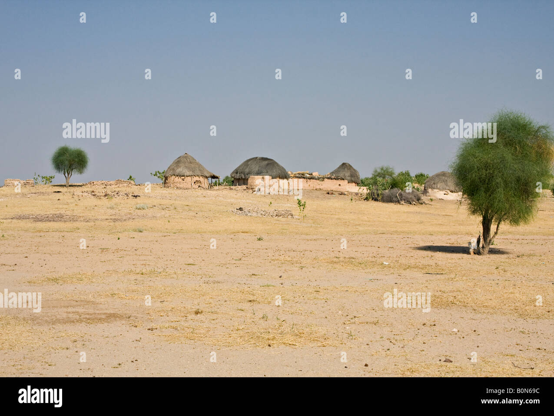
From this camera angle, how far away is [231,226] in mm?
30400

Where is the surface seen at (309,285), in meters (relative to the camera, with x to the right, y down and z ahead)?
(0.85, 2.05, 14.47)

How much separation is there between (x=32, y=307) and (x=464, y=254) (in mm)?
15887

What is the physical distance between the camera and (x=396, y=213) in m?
42.8

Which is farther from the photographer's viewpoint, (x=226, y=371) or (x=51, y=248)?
(x=51, y=248)

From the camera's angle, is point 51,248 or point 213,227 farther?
point 213,227

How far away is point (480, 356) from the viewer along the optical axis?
8263 millimetres

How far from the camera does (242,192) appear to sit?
4895 cm

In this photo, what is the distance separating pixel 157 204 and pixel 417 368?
3033cm

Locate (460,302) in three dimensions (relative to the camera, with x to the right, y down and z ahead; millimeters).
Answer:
(4167, 2138, 12446)

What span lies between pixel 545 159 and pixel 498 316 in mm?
11459

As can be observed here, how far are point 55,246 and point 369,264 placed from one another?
11973 mm

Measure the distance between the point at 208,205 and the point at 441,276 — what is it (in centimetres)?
2386

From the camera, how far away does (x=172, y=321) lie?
10.3 metres

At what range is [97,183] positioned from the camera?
53.6 metres

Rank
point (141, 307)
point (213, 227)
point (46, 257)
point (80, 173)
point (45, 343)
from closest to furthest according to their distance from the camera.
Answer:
1. point (45, 343)
2. point (141, 307)
3. point (46, 257)
4. point (213, 227)
5. point (80, 173)

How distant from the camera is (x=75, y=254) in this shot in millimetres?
19322

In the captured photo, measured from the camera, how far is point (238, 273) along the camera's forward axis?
16.3 m

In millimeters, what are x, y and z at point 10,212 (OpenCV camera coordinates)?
(-15493, 266, 31899)

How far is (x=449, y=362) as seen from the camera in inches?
310

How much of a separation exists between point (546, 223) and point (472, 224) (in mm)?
5519

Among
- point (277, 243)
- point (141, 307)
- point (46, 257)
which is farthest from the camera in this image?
point (277, 243)

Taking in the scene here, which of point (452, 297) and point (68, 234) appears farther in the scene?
point (68, 234)
